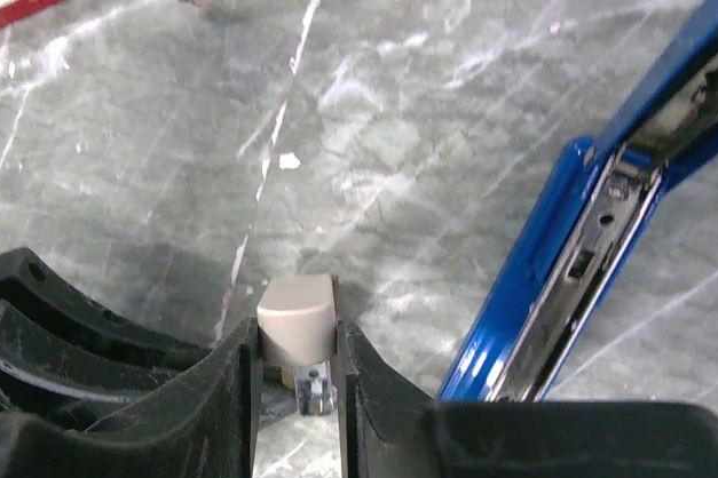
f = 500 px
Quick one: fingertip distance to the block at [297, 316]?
2.1 centimetres
